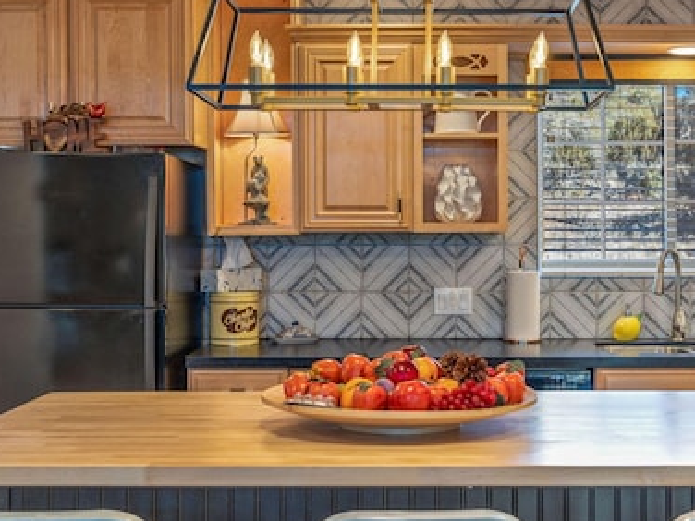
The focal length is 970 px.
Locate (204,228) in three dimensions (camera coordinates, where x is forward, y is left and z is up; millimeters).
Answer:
(4364, 639, 146)

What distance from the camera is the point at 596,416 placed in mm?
2418

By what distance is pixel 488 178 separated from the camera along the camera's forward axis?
4213mm

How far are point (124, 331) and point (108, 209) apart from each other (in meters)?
0.46

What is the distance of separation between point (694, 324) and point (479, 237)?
3.49 feet

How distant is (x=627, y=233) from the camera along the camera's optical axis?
14.7 feet

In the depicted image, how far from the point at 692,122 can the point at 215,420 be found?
9.81 feet

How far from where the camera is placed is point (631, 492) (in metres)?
2.19

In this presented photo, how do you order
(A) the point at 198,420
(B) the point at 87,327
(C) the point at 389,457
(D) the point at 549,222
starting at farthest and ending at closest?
(D) the point at 549,222 > (B) the point at 87,327 > (A) the point at 198,420 > (C) the point at 389,457

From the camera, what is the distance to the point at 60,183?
3.69 meters

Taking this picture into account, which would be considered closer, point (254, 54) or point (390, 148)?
point (254, 54)

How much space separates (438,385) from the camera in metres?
2.19

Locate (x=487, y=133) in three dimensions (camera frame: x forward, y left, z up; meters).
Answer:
(4.11, -0.60, 0.54)

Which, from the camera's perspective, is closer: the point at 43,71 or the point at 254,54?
the point at 254,54

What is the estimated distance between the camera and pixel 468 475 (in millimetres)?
1878

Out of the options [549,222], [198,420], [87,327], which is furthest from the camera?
[549,222]

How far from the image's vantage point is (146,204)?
3.69 meters

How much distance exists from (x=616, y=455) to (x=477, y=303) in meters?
2.45

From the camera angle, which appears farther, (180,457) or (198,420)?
(198,420)

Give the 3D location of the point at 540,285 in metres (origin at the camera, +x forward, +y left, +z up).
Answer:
(4.38, -0.88, -0.11)

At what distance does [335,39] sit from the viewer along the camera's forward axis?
159 inches

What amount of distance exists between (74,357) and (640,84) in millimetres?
2742

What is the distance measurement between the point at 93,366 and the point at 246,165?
3.74ft
